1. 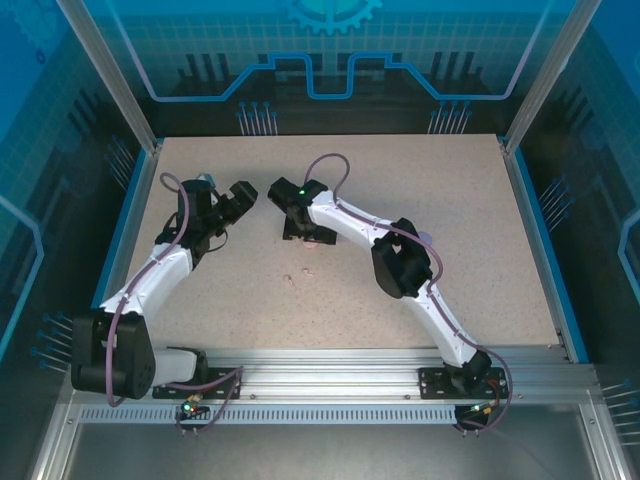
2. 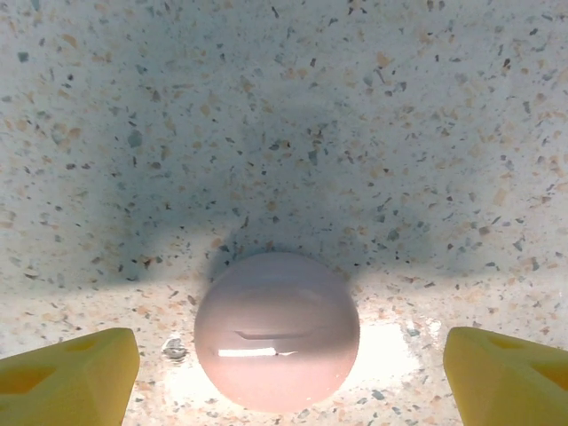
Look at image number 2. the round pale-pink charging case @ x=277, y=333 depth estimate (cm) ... 10.0
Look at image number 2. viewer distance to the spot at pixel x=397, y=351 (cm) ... 11.9
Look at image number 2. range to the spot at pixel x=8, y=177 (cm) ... 10.8
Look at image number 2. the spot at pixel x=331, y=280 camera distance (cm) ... 10.6
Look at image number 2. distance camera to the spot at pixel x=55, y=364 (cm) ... 7.1
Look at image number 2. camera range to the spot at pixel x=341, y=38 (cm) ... 10.0
